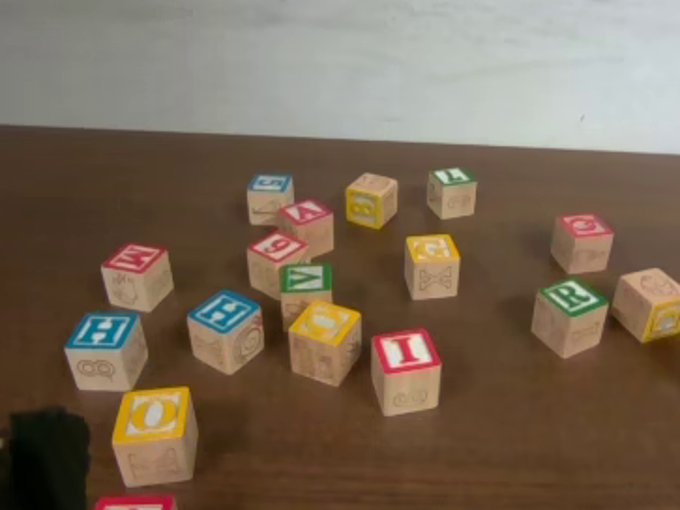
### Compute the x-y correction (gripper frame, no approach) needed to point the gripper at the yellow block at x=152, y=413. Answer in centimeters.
It's 10.6 centimeters left and 12.8 centimeters down in the gripper's frame.

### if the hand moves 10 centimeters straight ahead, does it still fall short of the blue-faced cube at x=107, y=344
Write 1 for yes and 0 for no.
1

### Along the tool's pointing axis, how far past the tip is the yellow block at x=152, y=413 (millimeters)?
139 millimeters or so.

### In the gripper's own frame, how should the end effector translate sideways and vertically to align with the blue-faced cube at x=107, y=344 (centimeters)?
Go 14.5 centimeters left and 12.5 centimeters down.

